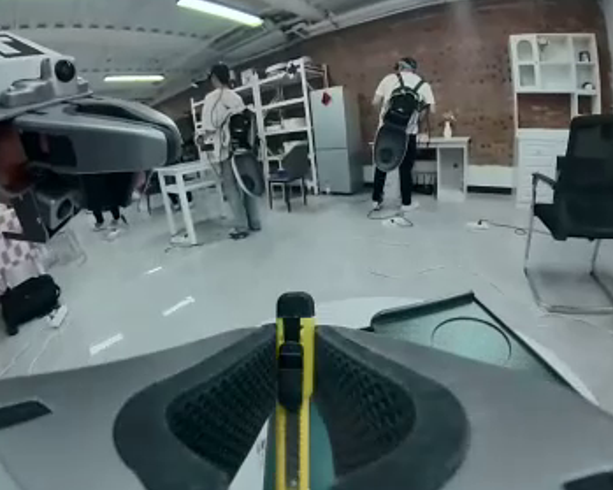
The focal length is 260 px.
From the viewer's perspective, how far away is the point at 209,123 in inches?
102.93

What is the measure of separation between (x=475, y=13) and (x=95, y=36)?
6.54 m

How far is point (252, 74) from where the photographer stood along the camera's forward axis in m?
4.69

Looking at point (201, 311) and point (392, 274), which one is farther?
point (392, 274)

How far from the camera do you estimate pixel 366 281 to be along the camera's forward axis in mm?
2119

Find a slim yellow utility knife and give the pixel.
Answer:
(290, 425)

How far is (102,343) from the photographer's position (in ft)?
5.16

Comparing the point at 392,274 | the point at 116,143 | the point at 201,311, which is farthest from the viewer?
the point at 392,274

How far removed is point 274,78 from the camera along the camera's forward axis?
4336 mm

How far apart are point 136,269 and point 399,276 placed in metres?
2.64

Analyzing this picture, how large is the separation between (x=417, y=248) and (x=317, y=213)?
68.33 inches

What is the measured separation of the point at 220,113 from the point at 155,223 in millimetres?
2618

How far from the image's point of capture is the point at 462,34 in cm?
302.0

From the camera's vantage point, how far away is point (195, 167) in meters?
2.93

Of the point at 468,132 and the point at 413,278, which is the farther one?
the point at 468,132

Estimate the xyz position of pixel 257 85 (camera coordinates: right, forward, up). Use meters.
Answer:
(-0.976, 4.658, 3.180)

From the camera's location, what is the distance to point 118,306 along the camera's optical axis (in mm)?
1997

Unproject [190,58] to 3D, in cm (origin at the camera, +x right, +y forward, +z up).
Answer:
(-287.5, 521.4, 452.9)
